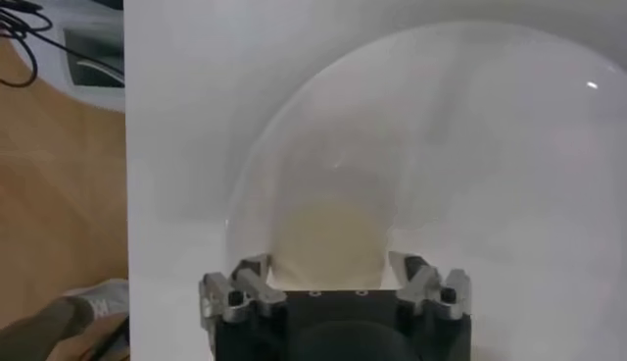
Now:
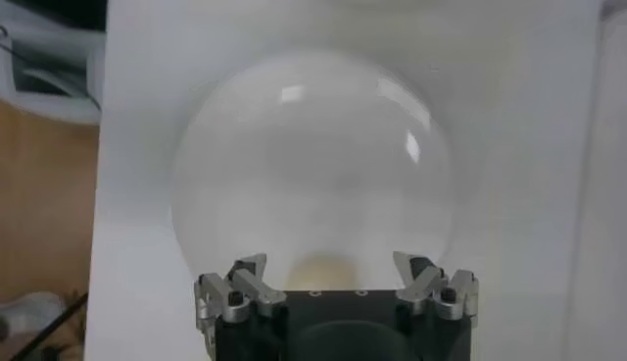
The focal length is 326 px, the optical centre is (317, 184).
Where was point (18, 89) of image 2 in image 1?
[76, 83]
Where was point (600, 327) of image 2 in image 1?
out of view
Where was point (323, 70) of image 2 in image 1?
[467, 55]
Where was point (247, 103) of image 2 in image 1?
[337, 119]
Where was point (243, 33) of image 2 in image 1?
[328, 1]
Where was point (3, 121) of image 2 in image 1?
[72, 112]
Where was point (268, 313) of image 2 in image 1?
on the gripper
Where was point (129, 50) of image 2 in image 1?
[158, 43]
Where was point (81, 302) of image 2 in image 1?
hidden
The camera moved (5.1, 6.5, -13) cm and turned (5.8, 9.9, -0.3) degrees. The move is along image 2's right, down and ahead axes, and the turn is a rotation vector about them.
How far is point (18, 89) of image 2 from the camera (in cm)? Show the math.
In image 1: (76, 83)
Lens distortion: small
Corrected for the turn = (76, 83) rotated by (-5.8, -9.9, 0.3) degrees = (-15, 104)
Parallax in x = -15 - 18 = -33 px
Pixels from centre = -15 - 317 = -332 px
Depth = (focal length · move right - pixels from centre · move ahead) / parallax = (326 · 5.1 - (-332) · (-13)) / (-33) = (1662.6 - 4316) / (-33) = -2653.4 / (-33) = 80.4 cm
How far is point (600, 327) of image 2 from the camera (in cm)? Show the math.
In image 1: out of view, so can't triangulate
Depth ≈ 38.0 cm
